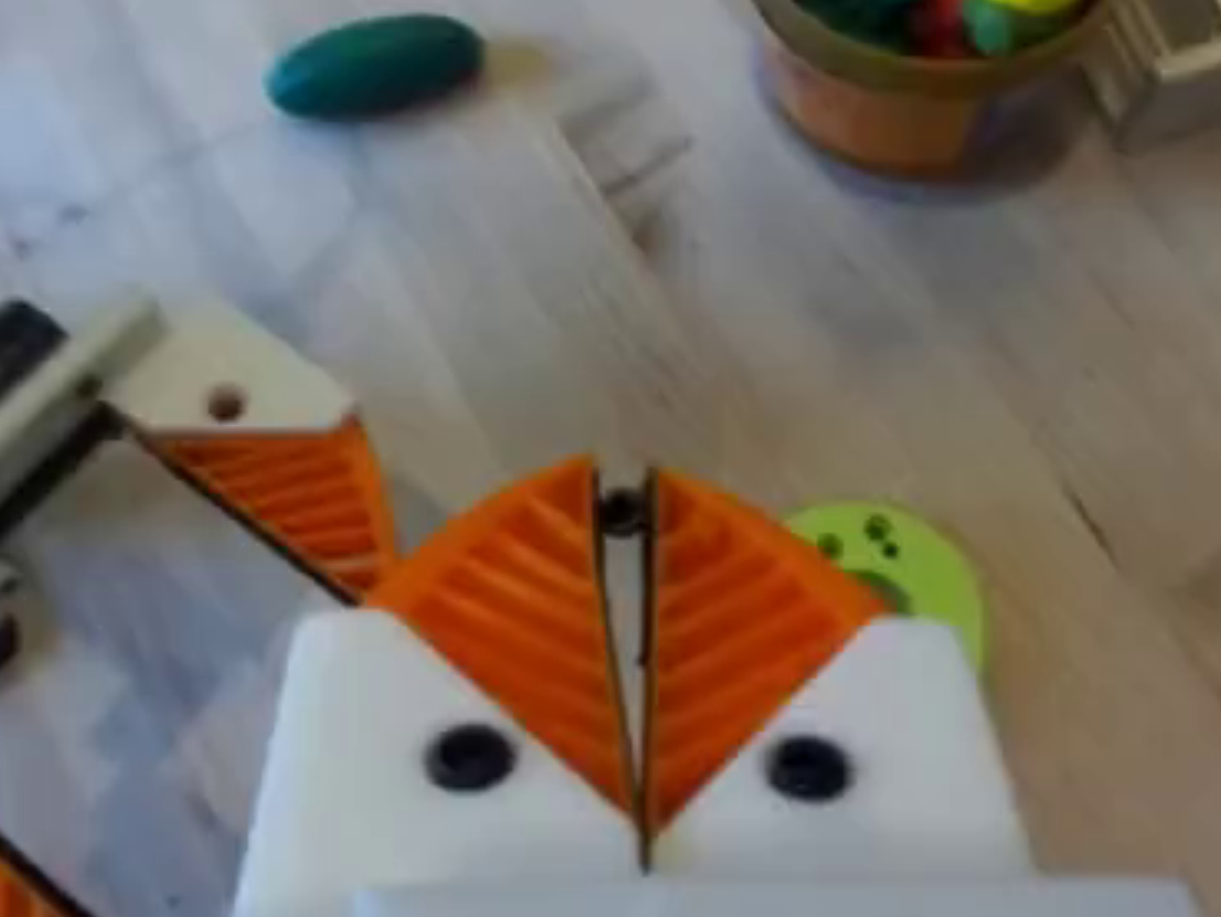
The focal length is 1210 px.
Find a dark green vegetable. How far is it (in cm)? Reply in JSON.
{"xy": [375, 67], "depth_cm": 49.9}
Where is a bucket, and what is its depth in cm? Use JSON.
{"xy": [938, 8], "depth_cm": 44.6}
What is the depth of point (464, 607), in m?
0.164
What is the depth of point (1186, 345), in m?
0.474
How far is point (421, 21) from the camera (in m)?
0.500
